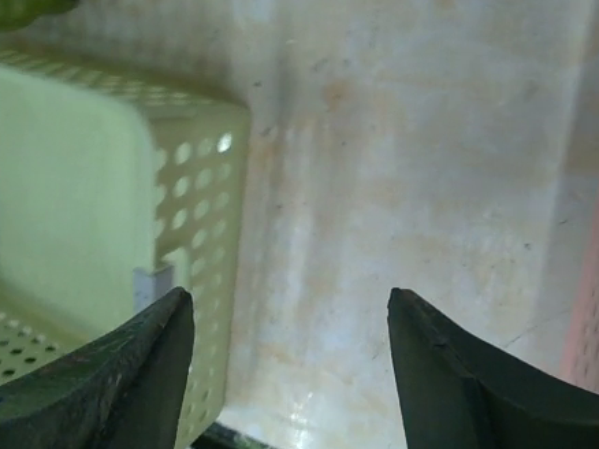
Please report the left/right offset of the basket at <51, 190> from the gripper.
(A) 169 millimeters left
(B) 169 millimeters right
A
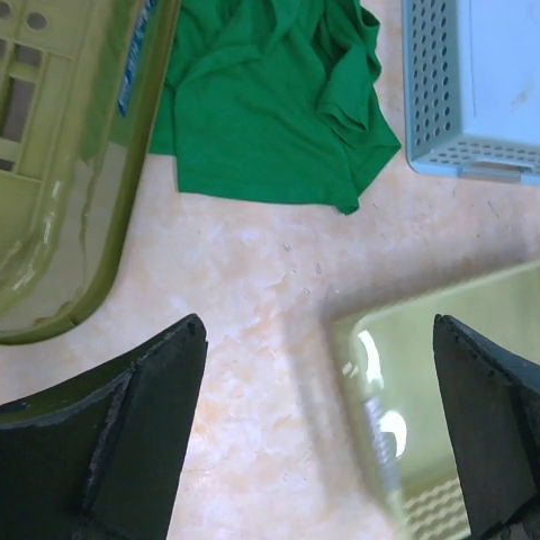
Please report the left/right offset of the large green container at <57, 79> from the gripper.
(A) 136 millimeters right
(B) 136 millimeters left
B
